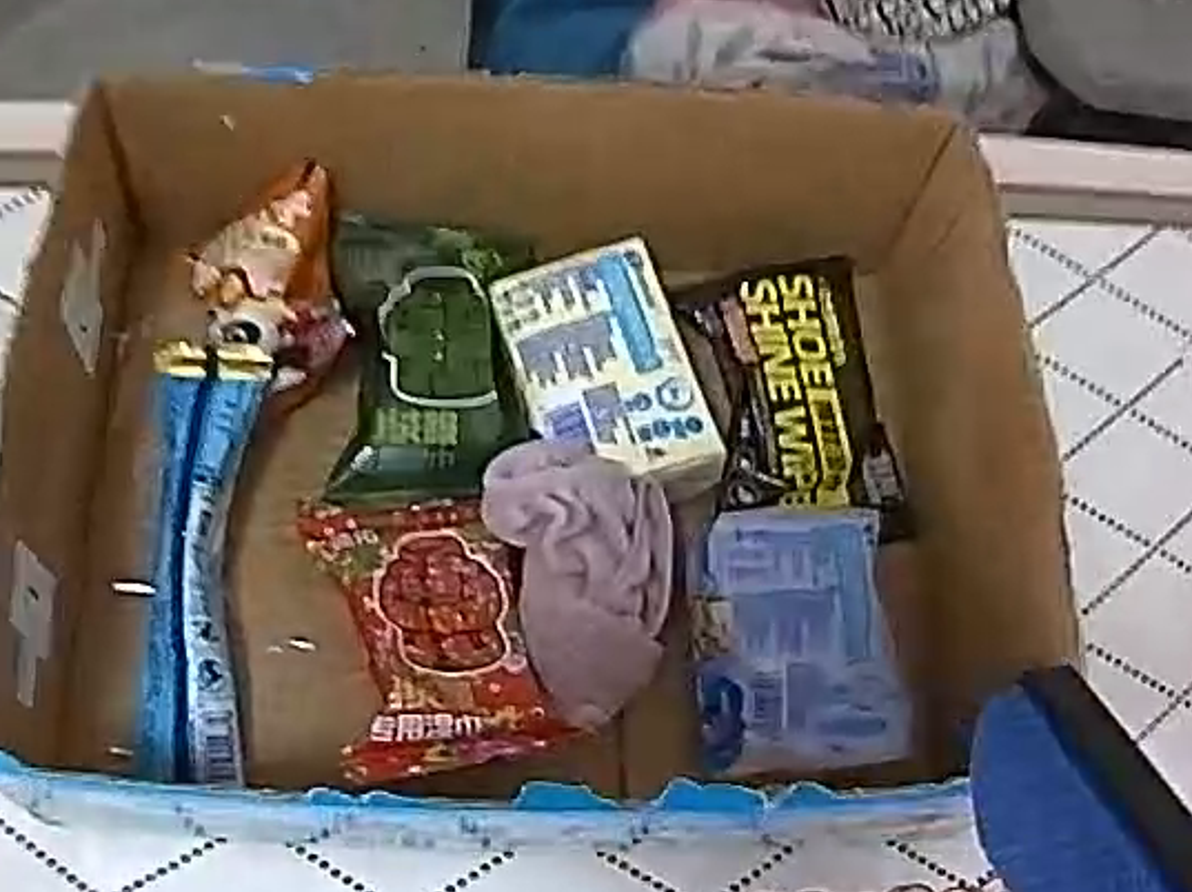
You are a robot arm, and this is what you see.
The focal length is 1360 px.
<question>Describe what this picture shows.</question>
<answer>An open box on a white surface with dotted diagonal lines holds several colourful packets and a crumpled mauve item, with a blue and black object at the lower right.</answer>
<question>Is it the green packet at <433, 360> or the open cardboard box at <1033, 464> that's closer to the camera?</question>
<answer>the open cardboard box</answer>
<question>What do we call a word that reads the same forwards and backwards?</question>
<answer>A word that reads the same both ways is called a palindrome.</answer>
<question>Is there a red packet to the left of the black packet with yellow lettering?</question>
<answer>Yes, a red packet lies to the left of the black one.</answer>
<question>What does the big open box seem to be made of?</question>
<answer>Brown cardboard</answer>
